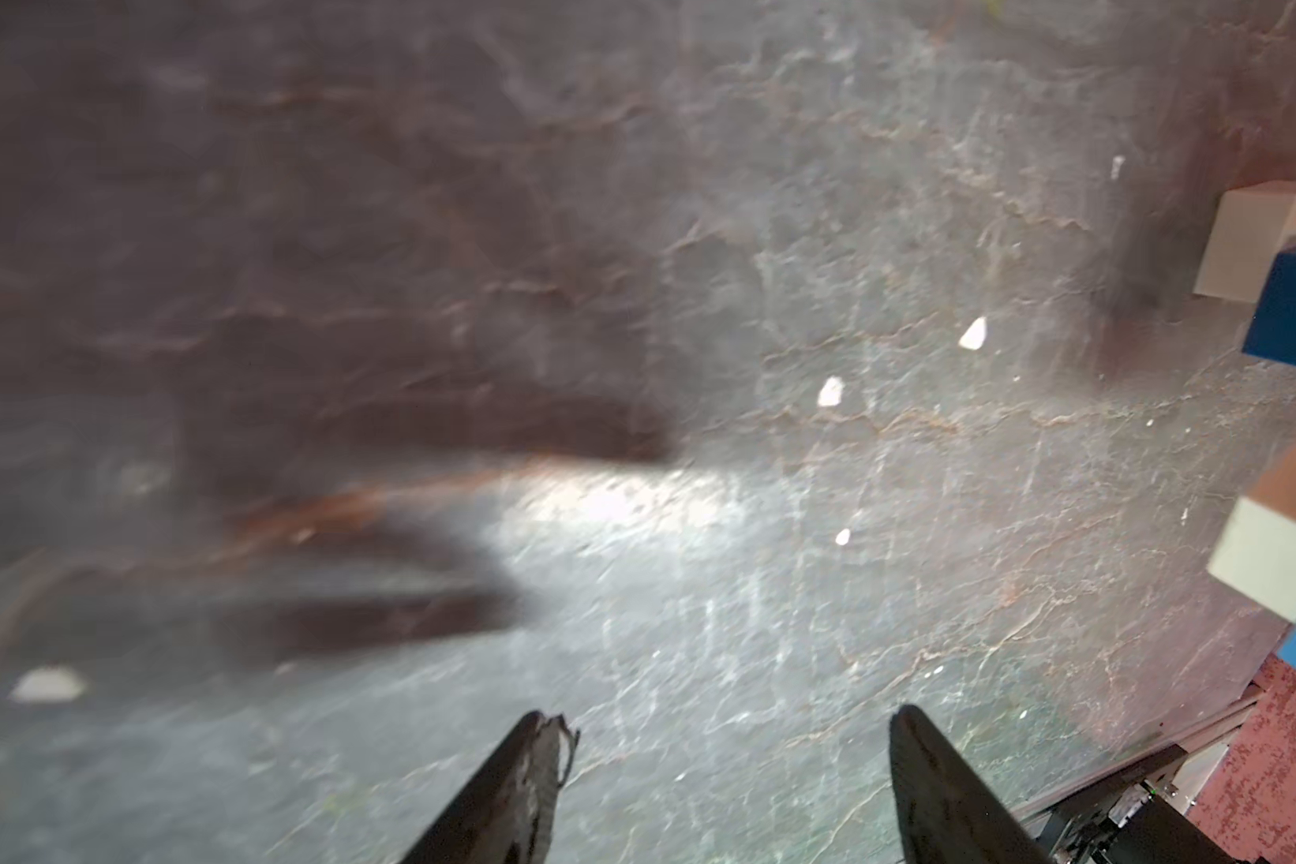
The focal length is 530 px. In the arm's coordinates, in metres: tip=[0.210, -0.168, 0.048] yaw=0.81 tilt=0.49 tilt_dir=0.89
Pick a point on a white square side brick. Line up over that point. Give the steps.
White square side brick: at (1275, 552)
Going straight down, the gripper lands at: (646, 599)
Offset right in the image ≈ 0.130 m
Offset up in the image ≈ 0.010 m
Image right, in the arm's axes = (cos(yaw), sin(yaw)) = (cos(0.81), sin(0.81)) = (0.689, 0.724)
Image up, in the arm's axes = (-sin(yaw), cos(yaw)) = (-0.724, 0.689)
Move = offset right × image right + offset up × image up = 0.130 × (0.689, 0.724) + 0.010 × (-0.724, 0.689) = (0.082, 0.101) m
Goal = tip + move = (0.210, -0.168) + (0.082, 0.101) = (0.292, -0.067) m
Distance to move = √(0.082² + 0.101²) = 0.130 m
Lined up to begin with (within 0.02 m)? 0.130 ≥ 0.02, so no
